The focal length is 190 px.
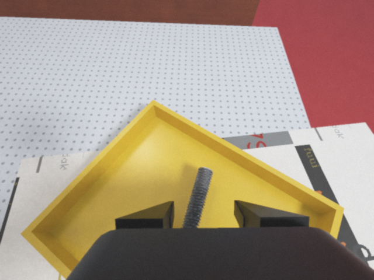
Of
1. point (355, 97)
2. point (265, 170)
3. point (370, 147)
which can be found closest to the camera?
point (265, 170)

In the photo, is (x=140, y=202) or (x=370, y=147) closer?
(x=140, y=202)

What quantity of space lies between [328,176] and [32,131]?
1.151 ft

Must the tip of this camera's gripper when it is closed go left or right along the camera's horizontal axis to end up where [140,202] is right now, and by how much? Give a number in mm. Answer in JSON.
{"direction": "left", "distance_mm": 61}

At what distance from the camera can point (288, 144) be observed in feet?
0.76

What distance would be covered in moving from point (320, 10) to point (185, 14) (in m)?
1.67

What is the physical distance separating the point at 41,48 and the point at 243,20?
0.47 metres

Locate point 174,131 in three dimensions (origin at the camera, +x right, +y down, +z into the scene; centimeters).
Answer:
(-1.5, -1.0, 23.2)

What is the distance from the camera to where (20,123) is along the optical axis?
0.775ft

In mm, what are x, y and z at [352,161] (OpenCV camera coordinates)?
(194, 25, 222)

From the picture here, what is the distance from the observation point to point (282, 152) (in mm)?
226

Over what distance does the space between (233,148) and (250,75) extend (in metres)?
0.15

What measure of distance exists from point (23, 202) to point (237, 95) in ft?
0.91

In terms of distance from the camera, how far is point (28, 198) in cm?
19.4

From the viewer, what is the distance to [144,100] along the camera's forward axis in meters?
0.26

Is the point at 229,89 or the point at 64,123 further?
the point at 229,89

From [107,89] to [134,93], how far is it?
38 millimetres

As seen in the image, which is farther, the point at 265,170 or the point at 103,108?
the point at 103,108

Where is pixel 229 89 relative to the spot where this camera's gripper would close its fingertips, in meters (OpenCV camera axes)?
(0.048, -0.126, 0.125)

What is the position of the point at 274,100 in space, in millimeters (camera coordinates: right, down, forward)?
(121, -55, 263)

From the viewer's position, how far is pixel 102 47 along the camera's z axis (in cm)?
30.7

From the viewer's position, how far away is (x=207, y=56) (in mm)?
303

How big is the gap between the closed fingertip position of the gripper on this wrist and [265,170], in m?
0.08

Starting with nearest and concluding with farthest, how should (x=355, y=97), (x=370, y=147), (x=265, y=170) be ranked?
(x=265, y=170) → (x=370, y=147) → (x=355, y=97)

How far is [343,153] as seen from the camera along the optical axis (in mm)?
227

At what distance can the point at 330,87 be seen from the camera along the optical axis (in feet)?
3.73
